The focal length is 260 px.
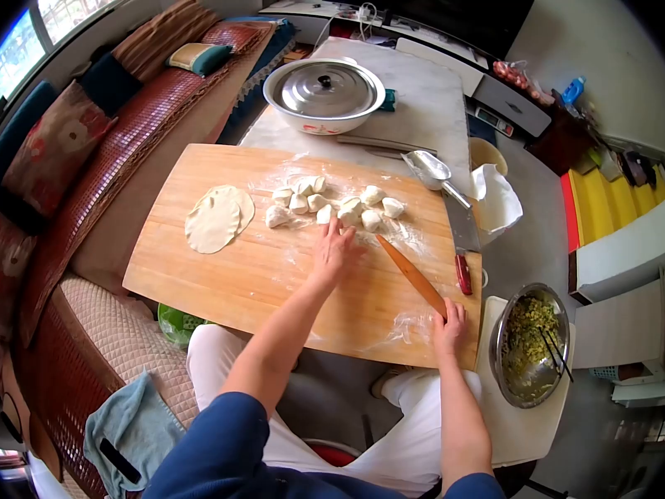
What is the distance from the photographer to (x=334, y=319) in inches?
21.16

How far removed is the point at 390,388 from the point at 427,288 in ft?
1.31

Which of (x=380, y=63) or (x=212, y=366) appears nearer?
(x=212, y=366)

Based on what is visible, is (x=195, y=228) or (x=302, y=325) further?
(x=195, y=228)

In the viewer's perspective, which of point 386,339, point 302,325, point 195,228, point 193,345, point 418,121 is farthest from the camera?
point 418,121

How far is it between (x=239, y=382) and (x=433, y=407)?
386mm

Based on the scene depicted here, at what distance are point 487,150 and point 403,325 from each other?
101.3cm

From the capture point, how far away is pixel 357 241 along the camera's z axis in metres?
0.58

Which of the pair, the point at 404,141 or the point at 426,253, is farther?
the point at 404,141

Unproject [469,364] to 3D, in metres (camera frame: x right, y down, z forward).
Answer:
(0.335, 0.276, 0.512)

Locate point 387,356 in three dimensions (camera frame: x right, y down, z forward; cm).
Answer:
(11.9, 23.2, 51.2)

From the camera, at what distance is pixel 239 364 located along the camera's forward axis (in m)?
0.31

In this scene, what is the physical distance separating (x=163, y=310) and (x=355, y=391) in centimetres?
77.5

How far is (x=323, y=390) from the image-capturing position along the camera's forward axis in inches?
34.37

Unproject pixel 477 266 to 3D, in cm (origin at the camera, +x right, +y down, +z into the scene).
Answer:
(38.9, 4.2, 60.5)

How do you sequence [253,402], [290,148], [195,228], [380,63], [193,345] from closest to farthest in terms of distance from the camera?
[253,402] → [193,345] → [195,228] → [290,148] → [380,63]

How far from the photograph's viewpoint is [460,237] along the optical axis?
24.38 inches

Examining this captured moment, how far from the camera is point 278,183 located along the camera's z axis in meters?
0.66

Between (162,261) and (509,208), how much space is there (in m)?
1.09

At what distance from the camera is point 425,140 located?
0.78 metres

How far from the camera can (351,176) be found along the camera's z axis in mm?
683

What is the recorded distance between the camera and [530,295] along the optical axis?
0.54 m

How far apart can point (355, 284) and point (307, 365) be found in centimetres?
50.7
